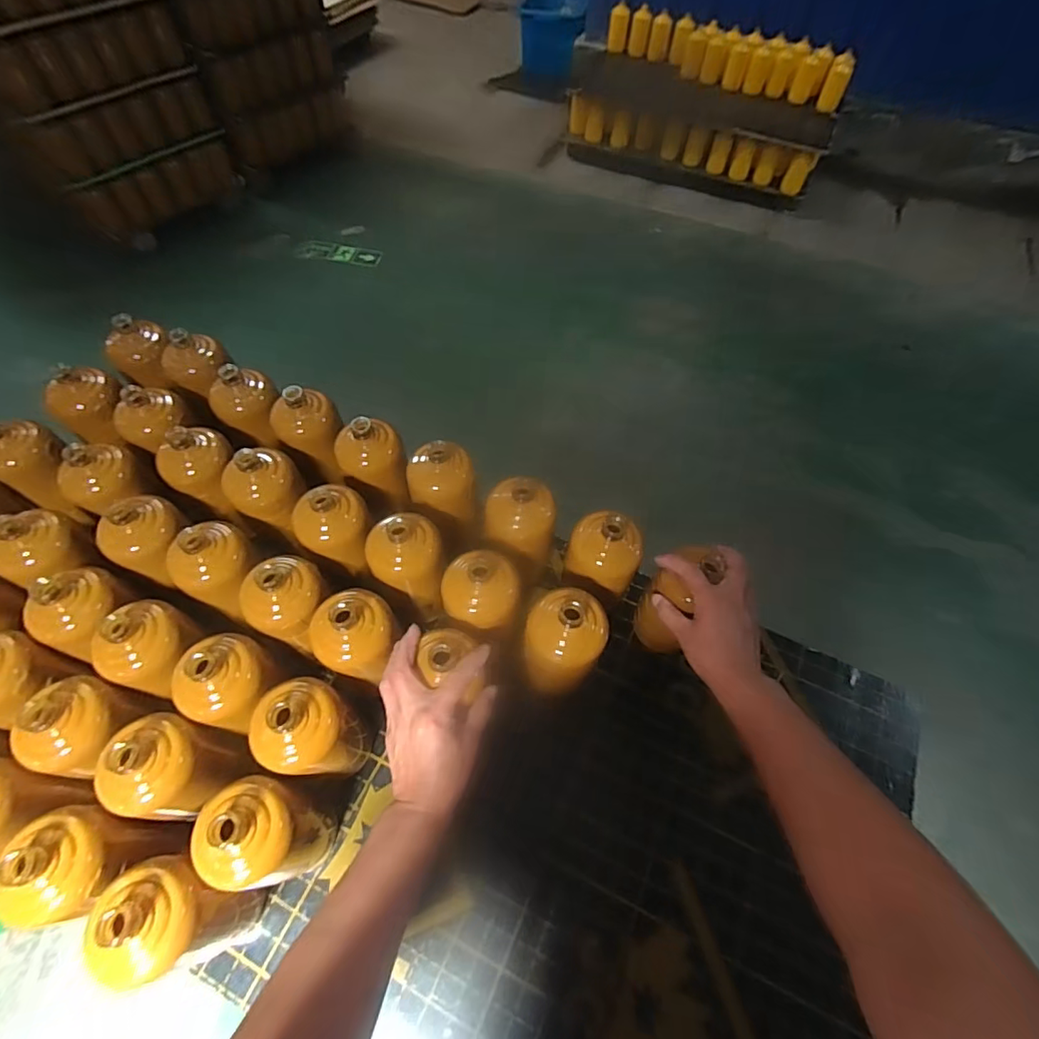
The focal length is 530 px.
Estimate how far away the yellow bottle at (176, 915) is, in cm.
45.7
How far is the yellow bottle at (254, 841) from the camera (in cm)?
49.4
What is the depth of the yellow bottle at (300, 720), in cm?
53.2
